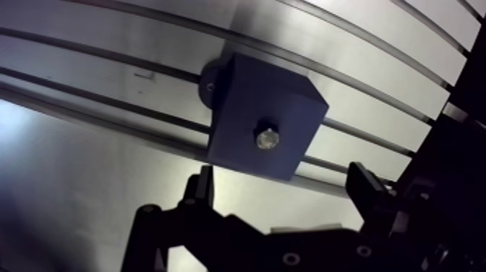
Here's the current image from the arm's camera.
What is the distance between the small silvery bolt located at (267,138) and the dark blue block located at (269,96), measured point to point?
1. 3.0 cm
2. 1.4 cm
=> 1
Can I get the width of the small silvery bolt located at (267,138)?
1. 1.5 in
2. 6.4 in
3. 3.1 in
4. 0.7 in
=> 4
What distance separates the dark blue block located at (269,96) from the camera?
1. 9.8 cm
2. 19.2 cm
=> 2
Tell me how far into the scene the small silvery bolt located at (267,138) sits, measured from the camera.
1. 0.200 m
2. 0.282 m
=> 1
